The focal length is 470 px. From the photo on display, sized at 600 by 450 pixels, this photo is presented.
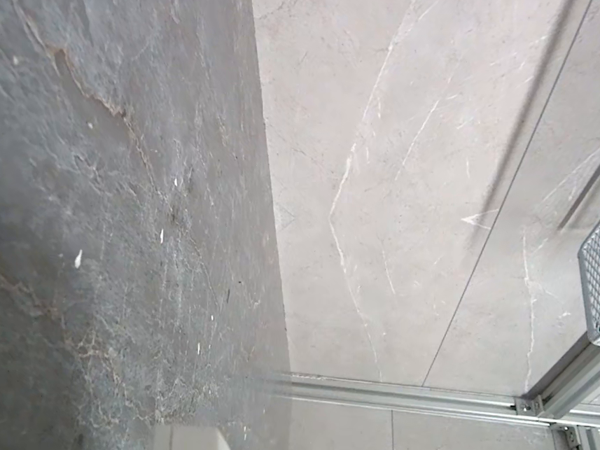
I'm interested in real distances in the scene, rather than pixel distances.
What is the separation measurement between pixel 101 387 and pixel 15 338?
0.042 meters

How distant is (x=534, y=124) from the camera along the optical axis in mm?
450

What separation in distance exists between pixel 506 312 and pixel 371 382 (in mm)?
299

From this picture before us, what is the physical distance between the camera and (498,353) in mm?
765

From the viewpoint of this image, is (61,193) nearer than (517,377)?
Yes

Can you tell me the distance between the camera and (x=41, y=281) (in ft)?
0.304

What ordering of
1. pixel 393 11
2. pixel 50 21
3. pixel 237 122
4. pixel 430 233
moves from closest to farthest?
pixel 50 21 → pixel 237 122 → pixel 393 11 → pixel 430 233

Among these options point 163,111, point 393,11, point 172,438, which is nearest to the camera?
point 172,438

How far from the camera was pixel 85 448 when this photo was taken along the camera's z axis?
0.111 metres

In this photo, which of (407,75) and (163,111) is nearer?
(163,111)

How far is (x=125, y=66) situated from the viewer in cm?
13.5

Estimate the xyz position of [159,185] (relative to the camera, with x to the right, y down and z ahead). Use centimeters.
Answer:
(-5.1, -1.3, 16.3)

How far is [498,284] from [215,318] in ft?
1.543

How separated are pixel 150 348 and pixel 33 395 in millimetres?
67

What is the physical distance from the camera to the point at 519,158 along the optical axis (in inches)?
18.80

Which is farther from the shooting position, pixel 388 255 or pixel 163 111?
pixel 388 255

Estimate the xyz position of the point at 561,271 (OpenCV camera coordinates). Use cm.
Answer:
(28.6, 5.3, 60.0)

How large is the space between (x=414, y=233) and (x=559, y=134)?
159mm

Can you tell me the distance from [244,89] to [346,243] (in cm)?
29.8

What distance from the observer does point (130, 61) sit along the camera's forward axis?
0.456 feet

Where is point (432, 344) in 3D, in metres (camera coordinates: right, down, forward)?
(0.192, 0.173, 0.755)

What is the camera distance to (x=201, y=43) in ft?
0.697

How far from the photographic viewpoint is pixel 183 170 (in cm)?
19.0
